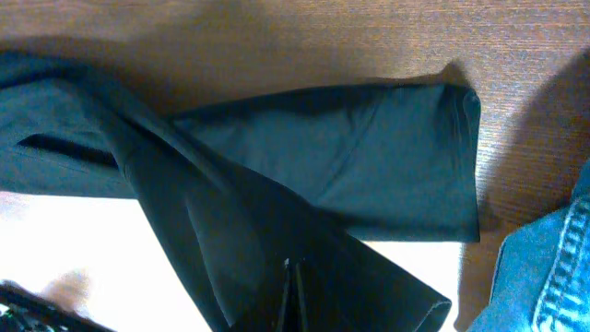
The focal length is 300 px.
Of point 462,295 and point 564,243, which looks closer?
point 564,243

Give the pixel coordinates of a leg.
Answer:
(230, 240)

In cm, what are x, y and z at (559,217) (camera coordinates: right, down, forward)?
(15.4, 3.0, 17.2)

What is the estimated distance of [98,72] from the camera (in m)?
0.331

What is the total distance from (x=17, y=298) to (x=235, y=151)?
23.53 inches

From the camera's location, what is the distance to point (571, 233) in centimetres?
16.4

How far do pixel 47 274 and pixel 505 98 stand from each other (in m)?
0.692

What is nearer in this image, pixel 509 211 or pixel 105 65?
pixel 509 211

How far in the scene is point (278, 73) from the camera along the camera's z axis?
259mm

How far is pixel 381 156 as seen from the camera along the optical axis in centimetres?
24.7

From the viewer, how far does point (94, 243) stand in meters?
0.435

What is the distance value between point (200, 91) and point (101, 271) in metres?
0.345

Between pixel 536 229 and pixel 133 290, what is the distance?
1.579ft

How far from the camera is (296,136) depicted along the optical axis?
26.9 centimetres

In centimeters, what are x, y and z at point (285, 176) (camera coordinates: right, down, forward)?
(-0.7, 1.1, 28.5)

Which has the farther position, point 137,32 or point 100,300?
point 100,300

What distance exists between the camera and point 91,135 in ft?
1.156

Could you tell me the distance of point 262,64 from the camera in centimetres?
26.2
